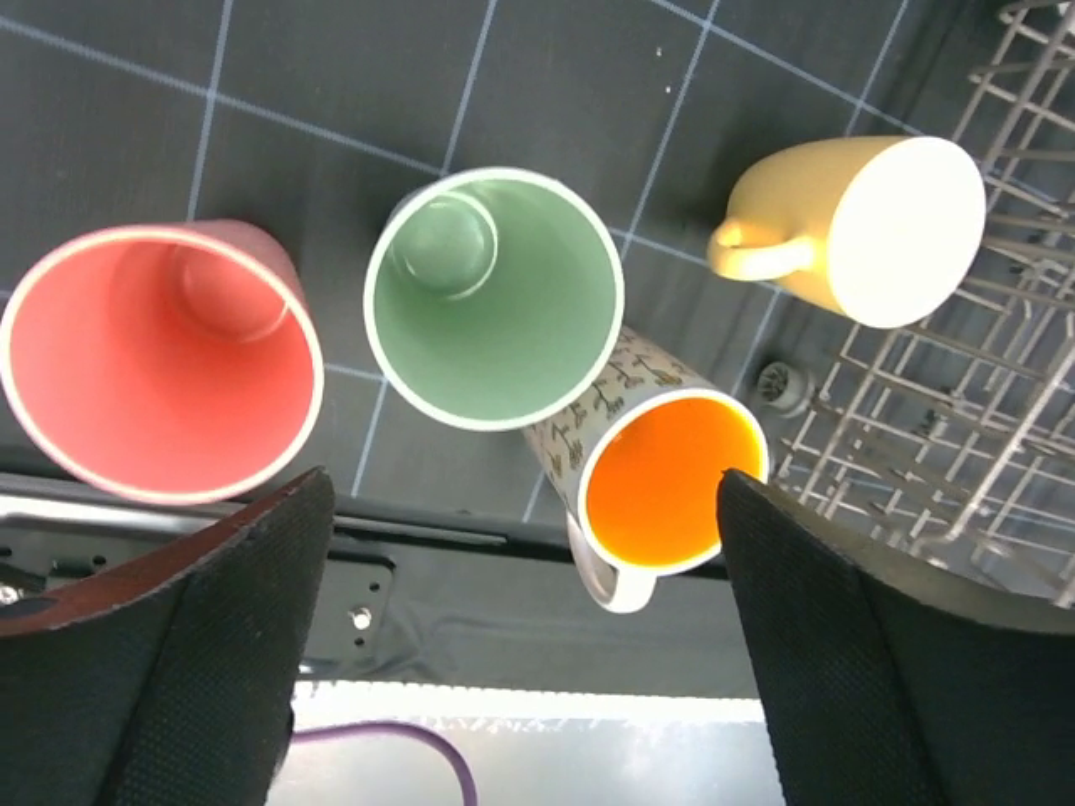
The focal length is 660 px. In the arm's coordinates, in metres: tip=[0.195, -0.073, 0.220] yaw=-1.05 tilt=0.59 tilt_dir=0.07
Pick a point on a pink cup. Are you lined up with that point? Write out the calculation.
Pink cup: pixel (162, 370)
Spot straight below the gripper: (429, 331)
Error right in the image ≈ -0.109 m
Error up in the image ≈ -0.010 m
Image right, in the arm's axes = (cos(yaw), sin(yaw)) = (cos(-1.05), sin(-1.05)) = (0.498, -0.867)
Image up, in the arm's axes = (-sin(yaw), cos(yaw)) = (0.867, 0.498)
Move = error right × image right + error up × image up = -0.109 × (0.498, -0.867) + (-0.010) × (0.867, 0.498) = (-0.063, 0.090) m
New position = tip + move = (0.195, -0.073) + (-0.063, 0.090) = (0.132, 0.017) m
Length of the move = √((-0.063)² + 0.090²) = 0.110 m
Lined up (within 0.02 m)? 0.110 ≥ 0.02, so no
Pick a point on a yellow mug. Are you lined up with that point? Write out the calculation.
Yellow mug: pixel (867, 225)
Spot straight below the gripper: (429, 331)
Error right in the image ≈ 0.177 m
Error up in the image ≈ 0.045 m
Image right, in the arm's axes = (cos(yaw), sin(yaw)) = (cos(-1.05), sin(-1.05)) = (0.498, -0.867)
Image up, in the arm's axes = (-sin(yaw), cos(yaw)) = (0.867, 0.498)
Move = error right × image right + error up × image up = 0.177 × (0.498, -0.867) + 0.045 × (0.867, 0.498) = (0.127, -0.131) m
New position = tip + move = (0.195, -0.073) + (0.127, -0.131) = (0.322, -0.204) m
Length of the move = √(0.127² + (-0.131)²) = 0.182 m
Lined up (within 0.02 m)? 0.182 ≥ 0.02, so no
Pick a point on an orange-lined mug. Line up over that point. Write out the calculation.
Orange-lined mug: pixel (635, 457)
Spot straight below the gripper: (429, 331)
Error right in the image ≈ 0.112 m
Error up in the image ≈ -0.084 m
Image right, in the arm's axes = (cos(yaw), sin(yaw)) = (cos(-1.05), sin(-1.05)) = (0.498, -0.867)
Image up, in the arm's axes = (-sin(yaw), cos(yaw)) = (0.867, 0.498)
Move = error right × image right + error up × image up = 0.112 × (0.498, -0.867) + (-0.084) × (0.867, 0.498) = (-0.017, -0.139) m
New position = tip + move = (0.195, -0.073) + (-0.017, -0.139) = (0.178, -0.212) m
Length of the move = √((-0.017)² + (-0.139)²) = 0.140 m
Lined up before moving (within 0.02 m)? 0.140 ≥ 0.02, so no
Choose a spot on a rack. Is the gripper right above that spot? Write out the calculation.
Rack: pixel (931, 444)
Spot straight below the gripper: (429, 331)
Error right in the image ≈ 0.358 m
Error up in the image ≈ -0.118 m
Image right, in the arm's axes = (cos(yaw), sin(yaw)) = (cos(-1.05), sin(-1.05)) = (0.498, -0.867)
Image up, in the arm's axes = (-sin(yaw), cos(yaw)) = (0.867, 0.498)
Move = error right × image right + error up × image up = 0.358 × (0.498, -0.867) + (-0.118) × (0.867, 0.498) = (0.076, -0.369) m
New position = tip + move = (0.195, -0.073) + (0.076, -0.369) = (0.271, -0.442) m
Length of the move = √(0.076² + (-0.369)²) = 0.377 m
Lined up (within 0.02 m)? 0.377 ≥ 0.02, so no
